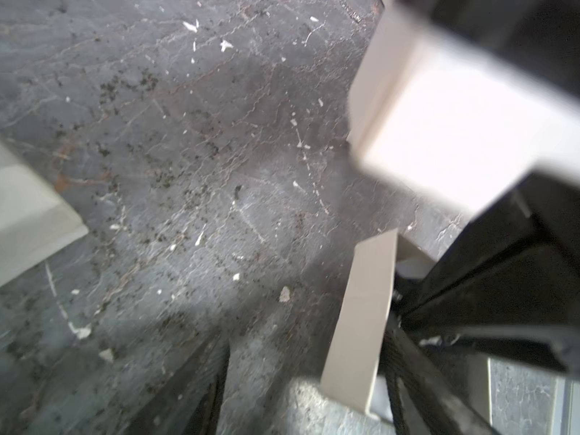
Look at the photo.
Can you tell how far the spot at pixel [39, 102] is from the camera?
~0.123 metres
How far is the spot at pixel [250, 152] to the spot at pixel [318, 125]?
~0.063 metres
Which is closer to where the photo was taken from, the spot at pixel [318, 125] or the spot at pixel [123, 205]?
the spot at pixel [123, 205]
Camera distance of the spot at pixel [250, 152]?
~0.157 metres
For the spot at pixel [253, 415] and the spot at pixel [38, 38], which is farther from the camera?
the spot at pixel [38, 38]
